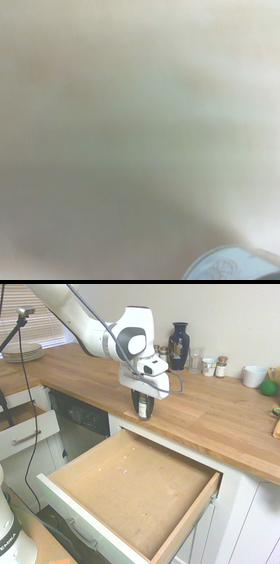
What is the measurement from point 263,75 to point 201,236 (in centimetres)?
7.5

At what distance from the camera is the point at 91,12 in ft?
0.617

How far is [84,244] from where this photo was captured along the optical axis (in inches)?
7.03

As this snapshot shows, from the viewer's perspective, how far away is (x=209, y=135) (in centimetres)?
18.1

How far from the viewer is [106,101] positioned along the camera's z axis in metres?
0.184

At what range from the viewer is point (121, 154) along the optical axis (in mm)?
182

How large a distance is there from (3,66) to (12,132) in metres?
0.029

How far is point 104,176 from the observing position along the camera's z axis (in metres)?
0.181

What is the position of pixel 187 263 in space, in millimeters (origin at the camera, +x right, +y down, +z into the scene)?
(20, 52, 176)

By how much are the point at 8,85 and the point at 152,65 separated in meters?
0.063

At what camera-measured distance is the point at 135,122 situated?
0.183m

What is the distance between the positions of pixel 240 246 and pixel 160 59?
0.087 m

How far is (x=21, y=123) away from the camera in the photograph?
0.605 feet

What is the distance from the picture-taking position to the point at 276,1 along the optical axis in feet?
0.609

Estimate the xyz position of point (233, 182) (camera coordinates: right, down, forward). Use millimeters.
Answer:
(40, 18, 179)

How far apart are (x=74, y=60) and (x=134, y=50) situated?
2.7cm

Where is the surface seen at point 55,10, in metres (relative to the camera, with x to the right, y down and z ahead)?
(-0.037, -0.057, 0.189)

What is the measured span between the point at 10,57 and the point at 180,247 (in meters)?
0.110
